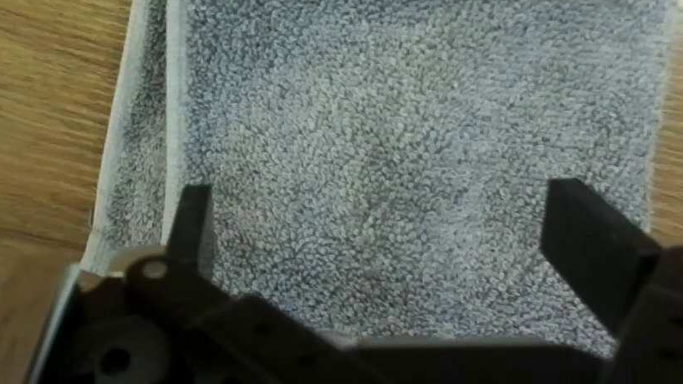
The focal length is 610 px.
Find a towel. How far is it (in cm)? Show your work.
Location: (399, 84)
Opposite edges: (160, 132), (650, 162)
Span in the image = √((650 - 160)² + (162 - 132)²) = 491 px
Real span ≈ 18.0 cm
Depth = focal length × real span / span in the image = 610 × 18.0 / 491 = 22.4 cm
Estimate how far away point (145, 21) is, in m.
0.225
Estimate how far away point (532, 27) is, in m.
0.221
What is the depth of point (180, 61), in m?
0.220
